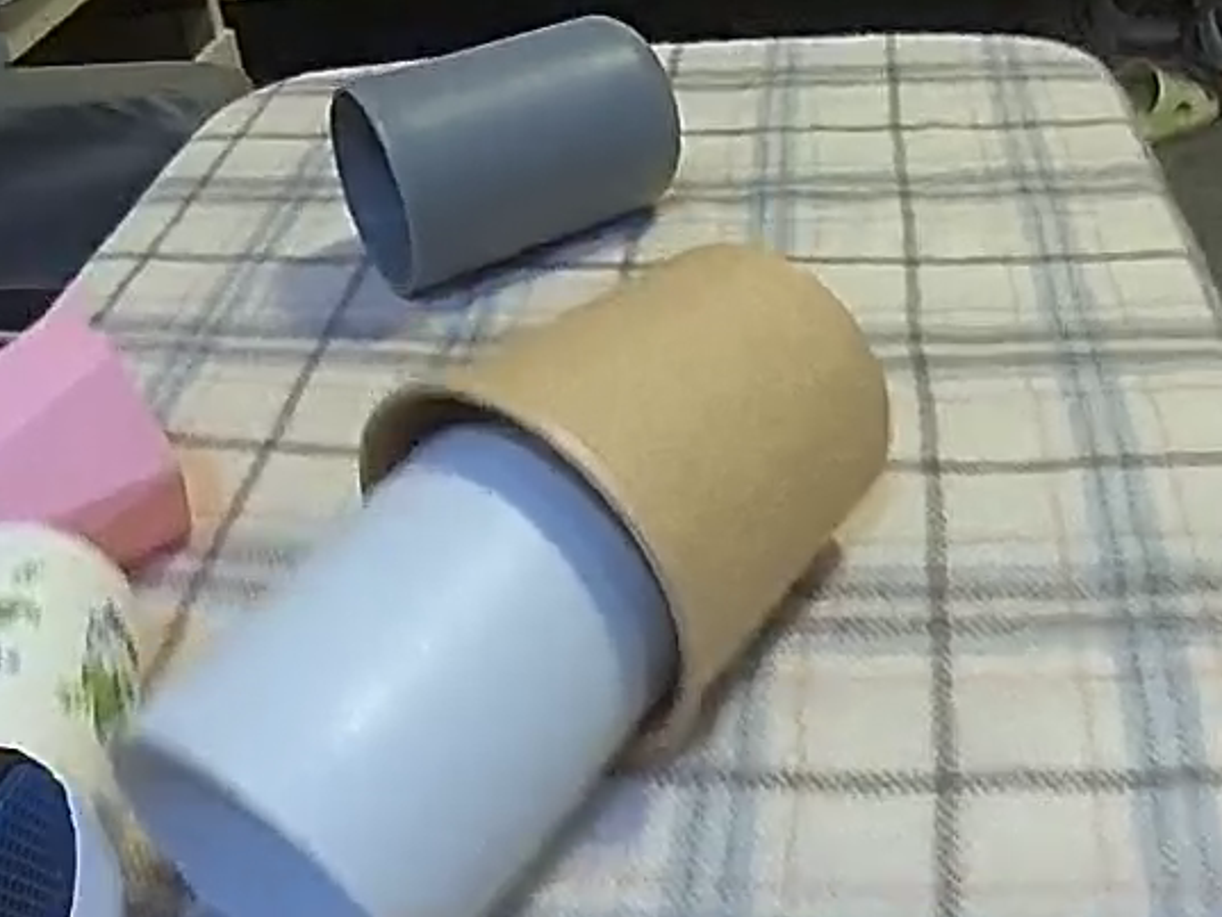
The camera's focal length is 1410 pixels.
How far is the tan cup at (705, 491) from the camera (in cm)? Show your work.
Actual size ≈ 7.7 cm
Edge pixels: (537, 329), (799, 582)
Size in the image = sqrt((799 - 537)^2 + (582 - 329)^2) = 364 px
Depth = focal length * actual size / size in the image = 1410 * 7.7 / 364 = 29.8 cm
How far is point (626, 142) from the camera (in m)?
0.46
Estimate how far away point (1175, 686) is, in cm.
28.6
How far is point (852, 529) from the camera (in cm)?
34.1
